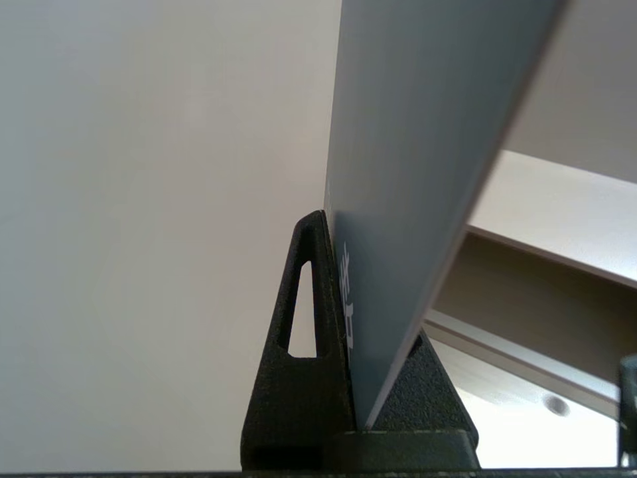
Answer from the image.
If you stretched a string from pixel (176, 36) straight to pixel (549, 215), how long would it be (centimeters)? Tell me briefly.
From pixel (176, 36) to pixel (549, 215) it is 98.4 centimeters.
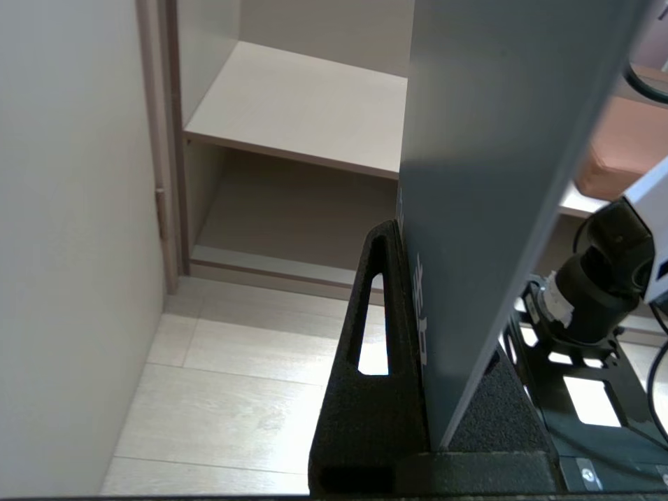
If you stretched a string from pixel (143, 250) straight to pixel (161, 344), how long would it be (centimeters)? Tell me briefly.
From pixel (143, 250) to pixel (161, 344) it is 24.3 centimeters.
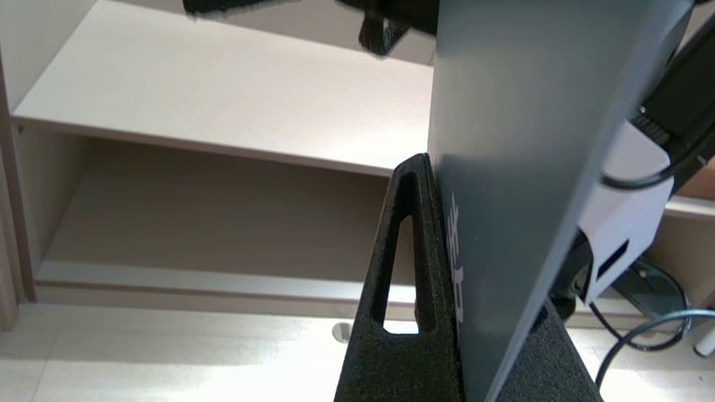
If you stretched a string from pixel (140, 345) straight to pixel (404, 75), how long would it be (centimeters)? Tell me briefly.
From pixel (140, 345) to pixel (404, 75) it is 76.7 centimeters.
